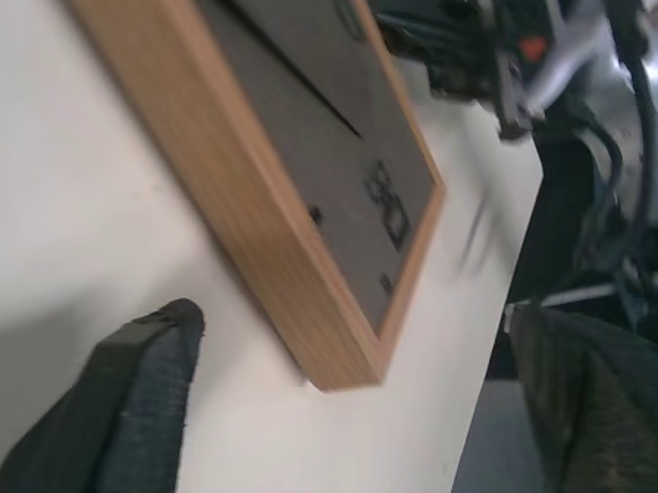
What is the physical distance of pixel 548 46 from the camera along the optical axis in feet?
0.814

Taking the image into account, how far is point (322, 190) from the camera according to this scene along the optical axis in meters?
0.147

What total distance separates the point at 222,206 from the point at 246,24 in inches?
1.68

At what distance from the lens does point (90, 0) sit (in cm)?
11.4

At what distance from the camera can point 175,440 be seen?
0.083 m

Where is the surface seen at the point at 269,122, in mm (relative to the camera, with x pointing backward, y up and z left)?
(-133, 28, 14)

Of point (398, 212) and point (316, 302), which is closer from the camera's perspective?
point (316, 302)

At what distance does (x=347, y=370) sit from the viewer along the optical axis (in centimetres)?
15.2

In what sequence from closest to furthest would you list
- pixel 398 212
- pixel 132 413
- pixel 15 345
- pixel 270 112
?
pixel 132 413 → pixel 15 345 → pixel 270 112 → pixel 398 212

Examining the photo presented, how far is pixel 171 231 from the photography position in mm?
133

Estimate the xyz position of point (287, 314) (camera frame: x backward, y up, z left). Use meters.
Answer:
(-0.147, -0.017, 0.011)

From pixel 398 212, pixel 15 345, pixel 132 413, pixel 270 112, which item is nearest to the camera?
pixel 132 413

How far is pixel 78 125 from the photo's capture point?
4.57 inches

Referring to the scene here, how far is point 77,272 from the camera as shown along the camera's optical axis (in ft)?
0.355

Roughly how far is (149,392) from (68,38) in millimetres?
82

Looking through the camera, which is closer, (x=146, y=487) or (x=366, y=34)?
(x=146, y=487)

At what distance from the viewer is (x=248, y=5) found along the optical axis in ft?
0.451

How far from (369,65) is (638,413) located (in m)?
0.169

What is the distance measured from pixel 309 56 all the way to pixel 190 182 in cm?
5.6

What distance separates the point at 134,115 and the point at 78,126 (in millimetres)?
16

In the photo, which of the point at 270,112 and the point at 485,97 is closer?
the point at 270,112

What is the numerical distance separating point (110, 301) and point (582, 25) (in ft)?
0.739

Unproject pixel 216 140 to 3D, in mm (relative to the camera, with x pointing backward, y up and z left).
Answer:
(-124, 23, 24)
